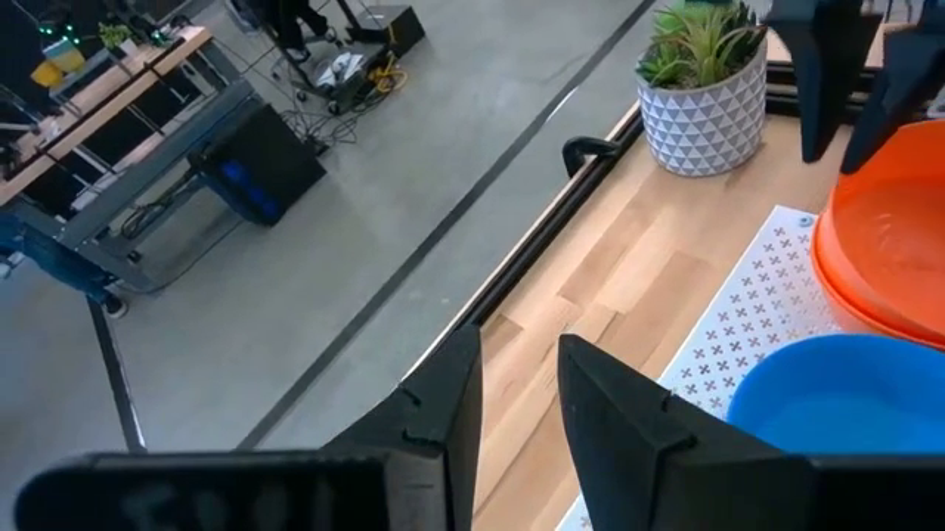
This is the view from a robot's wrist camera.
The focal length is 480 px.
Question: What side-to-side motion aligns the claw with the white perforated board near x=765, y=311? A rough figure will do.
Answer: 7 inches right, roughly.

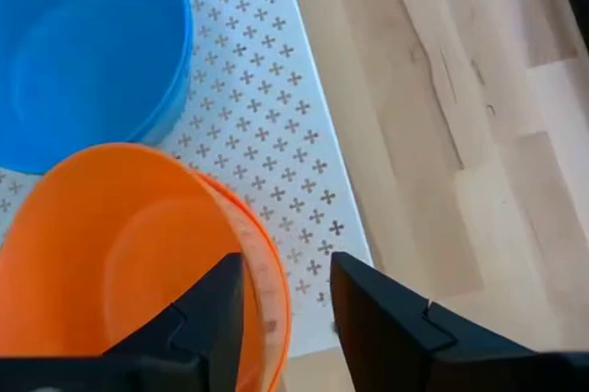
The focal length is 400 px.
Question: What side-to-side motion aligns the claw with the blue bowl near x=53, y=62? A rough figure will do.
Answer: 5 inches left, roughly.

